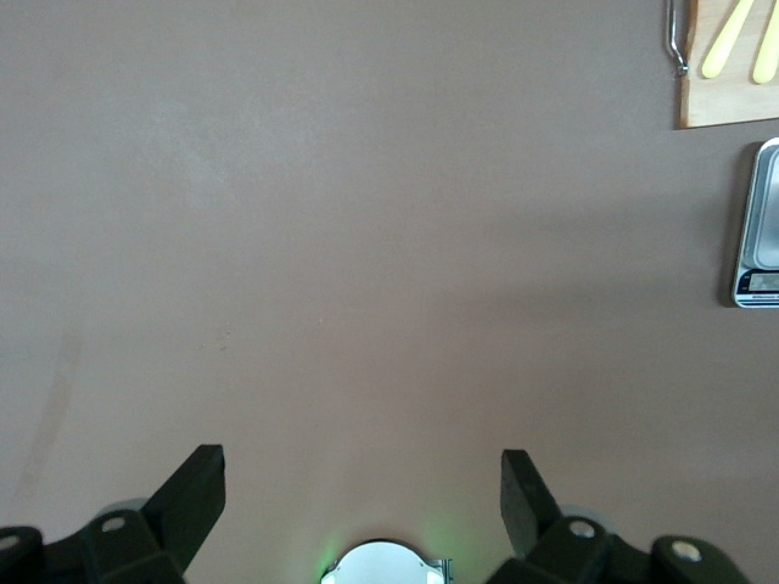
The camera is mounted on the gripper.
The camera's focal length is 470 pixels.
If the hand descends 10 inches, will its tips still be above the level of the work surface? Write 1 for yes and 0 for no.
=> 1
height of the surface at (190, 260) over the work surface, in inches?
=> 0 inches
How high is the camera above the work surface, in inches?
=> 23 inches
